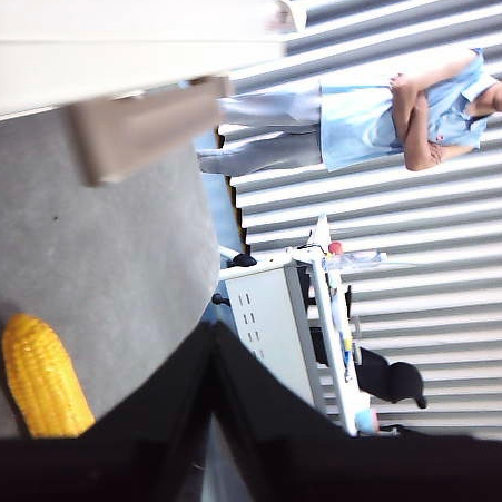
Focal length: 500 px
How far away along the pointing direction is the yellow corn cob from the gripper fingertips?
Approx. 0.184 meters.
Looking at the image, how far left or right of the fingertips is the yellow corn cob?
Should be 0.115 meters left.
In the camera's picture, would you move the gripper up or down to point at the yellow corn cob?
Head down to aim at the yellow corn cob.
